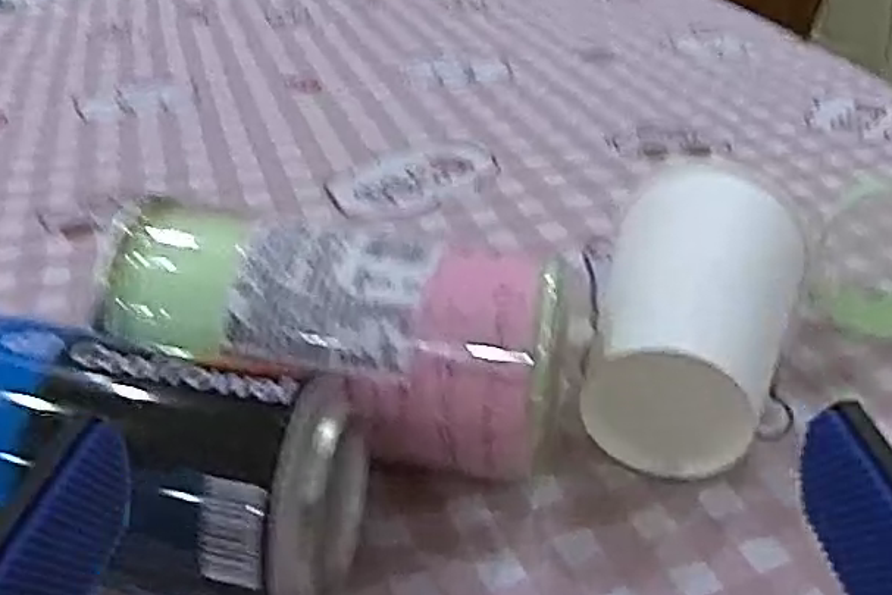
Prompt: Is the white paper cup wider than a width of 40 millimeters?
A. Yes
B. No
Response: A.

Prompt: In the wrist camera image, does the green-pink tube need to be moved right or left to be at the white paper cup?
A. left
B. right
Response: B.

